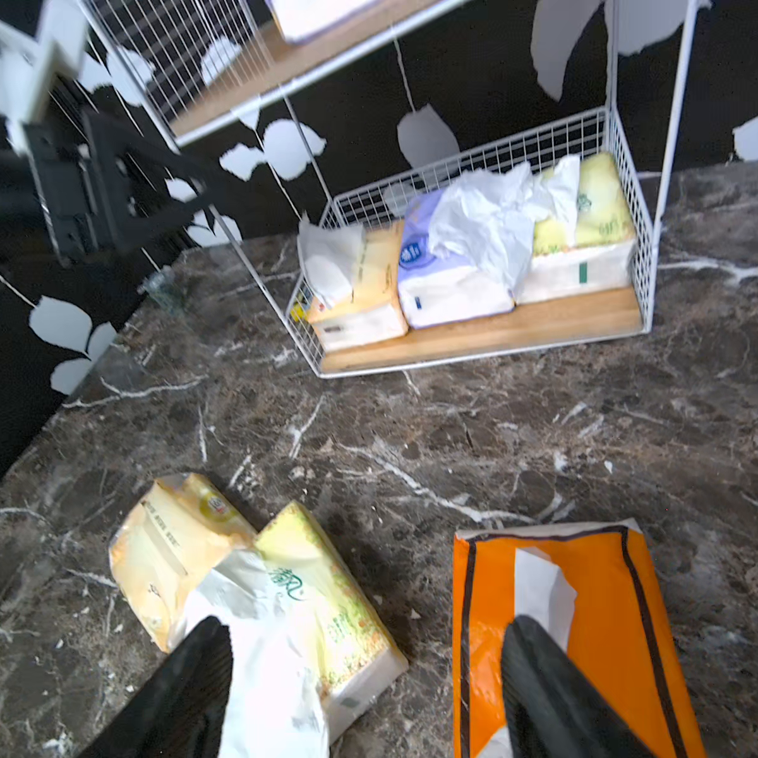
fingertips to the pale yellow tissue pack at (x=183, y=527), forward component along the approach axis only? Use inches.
7.5 inches

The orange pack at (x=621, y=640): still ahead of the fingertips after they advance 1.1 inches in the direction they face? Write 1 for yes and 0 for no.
1

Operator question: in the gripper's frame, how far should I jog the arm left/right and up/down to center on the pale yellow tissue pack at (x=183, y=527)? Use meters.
left 0.142 meters, then down 0.154 meters

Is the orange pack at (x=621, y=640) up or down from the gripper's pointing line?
down

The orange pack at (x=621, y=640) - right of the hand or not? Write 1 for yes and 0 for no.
1

